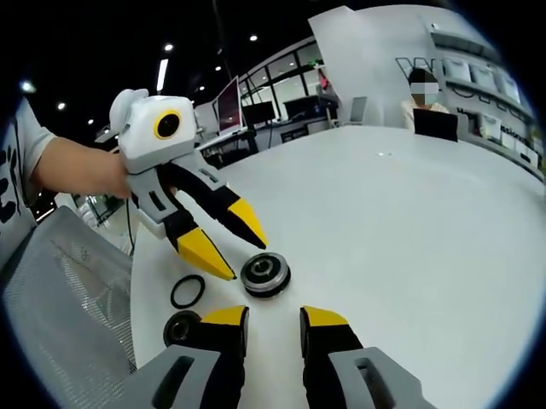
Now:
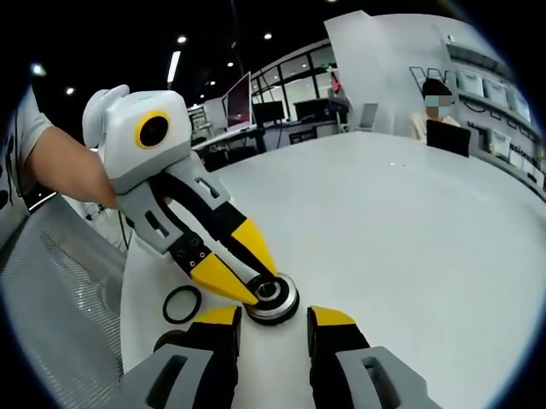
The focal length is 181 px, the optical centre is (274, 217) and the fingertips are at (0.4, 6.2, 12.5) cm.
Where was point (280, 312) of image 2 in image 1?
[273, 284]
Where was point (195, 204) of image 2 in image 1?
[198, 188]
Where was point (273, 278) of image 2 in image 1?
[266, 255]
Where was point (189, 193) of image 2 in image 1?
[193, 180]
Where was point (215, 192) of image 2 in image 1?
[214, 179]
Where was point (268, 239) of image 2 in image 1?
[260, 216]
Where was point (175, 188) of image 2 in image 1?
[180, 178]
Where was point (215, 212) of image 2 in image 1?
[214, 192]
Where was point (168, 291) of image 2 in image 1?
[175, 281]
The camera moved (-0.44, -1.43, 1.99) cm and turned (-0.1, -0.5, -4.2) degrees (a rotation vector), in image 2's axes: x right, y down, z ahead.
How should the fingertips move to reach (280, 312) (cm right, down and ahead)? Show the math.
Same point in image 1: (273, 284)
Lens distortion: too large to triangulate
Estimated depth ≈ 11.0 cm
Right of the camera ≈ 0.4 cm
Down from the camera ≈ 6.4 cm
From the fingertips = (right, down, depth) - fingertips = (0.4, 6.4, 11.0) - (0.4, 6.2, 12.5) = (0.0, 0.2, -1.5) cm
Would closing now pinch that exact spot? yes
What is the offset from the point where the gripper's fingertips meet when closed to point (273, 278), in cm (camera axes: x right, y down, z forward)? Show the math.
Same point in image 1: (266, 255)
Lens distortion: small
With the camera's turn undone = (266, 255) rotated by (0.1, 0.5, 4.2) degrees = (265, 254)
Parallax in y = 254 - 278 = -24 px
Pixels from centre = 254 - 217 = 37 px
Depth = (focal length × move down - pixels from centre × move ahead) / parallax = (181 × (-1.43) - 37 × 1.99) / (-24) = (-258.83 - 73.63) / (-24) = -332.46 / (-24) = 13.9 cm
Right of the camera = (x - centre x) × depth / focal length = (273 - 274) × 13.9 / 181 = -0.1 cm
Down from the camera = (y - centre y) × depth / focal length = (278 - 217) × 13.9 / 181 = 4.7 cm
From the fingertips = (right, down, depth) - fingertips = (-0.1, 4.7, 13.9) - (0.4, 6.2, 12.5) = (-0.5, -1.5, 1.4) cm
Would closing now pinch that exact spot? maybe
